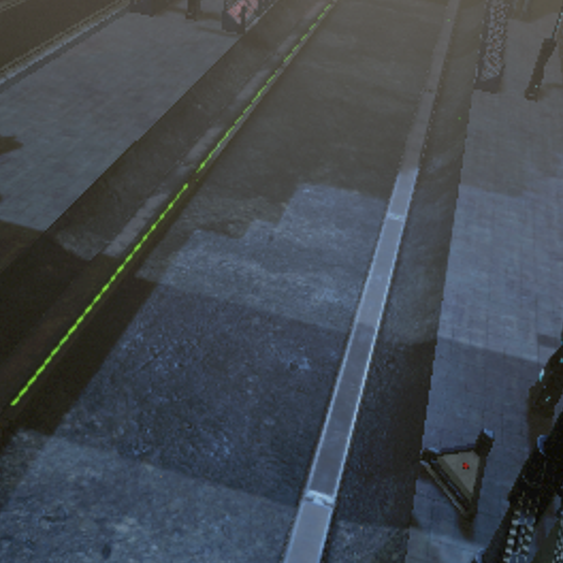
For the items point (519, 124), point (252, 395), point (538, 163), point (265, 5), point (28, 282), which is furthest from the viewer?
point (265, 5)

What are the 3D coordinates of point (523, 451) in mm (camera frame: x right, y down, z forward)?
(4960, 3431, 13664)

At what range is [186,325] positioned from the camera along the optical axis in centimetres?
1704

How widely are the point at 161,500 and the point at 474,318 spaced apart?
839cm

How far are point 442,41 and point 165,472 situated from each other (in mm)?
26483

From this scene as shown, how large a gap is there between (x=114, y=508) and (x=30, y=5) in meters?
23.2

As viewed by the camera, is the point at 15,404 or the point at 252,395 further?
the point at 252,395

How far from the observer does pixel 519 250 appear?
1906 cm

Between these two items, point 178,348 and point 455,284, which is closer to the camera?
point 178,348

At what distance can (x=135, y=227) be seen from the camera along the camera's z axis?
18.6 m

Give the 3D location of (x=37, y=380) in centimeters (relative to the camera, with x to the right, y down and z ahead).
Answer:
(-509, 206, 1506)

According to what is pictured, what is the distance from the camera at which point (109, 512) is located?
13.1 metres

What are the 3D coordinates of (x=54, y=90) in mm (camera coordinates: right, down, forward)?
(-7470, -6409, 23237)

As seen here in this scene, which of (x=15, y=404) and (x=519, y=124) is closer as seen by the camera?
(x=15, y=404)

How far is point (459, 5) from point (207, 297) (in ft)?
92.7

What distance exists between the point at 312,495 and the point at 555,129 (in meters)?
19.1

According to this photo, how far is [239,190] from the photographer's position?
71.6ft

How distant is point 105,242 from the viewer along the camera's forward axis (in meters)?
18.9

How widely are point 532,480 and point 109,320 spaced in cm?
1084

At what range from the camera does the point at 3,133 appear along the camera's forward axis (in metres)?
20.8

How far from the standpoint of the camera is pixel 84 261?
18.2m

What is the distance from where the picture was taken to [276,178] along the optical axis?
22647 mm

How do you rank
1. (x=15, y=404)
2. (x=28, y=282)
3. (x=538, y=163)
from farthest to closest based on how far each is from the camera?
(x=538, y=163) > (x=28, y=282) > (x=15, y=404)
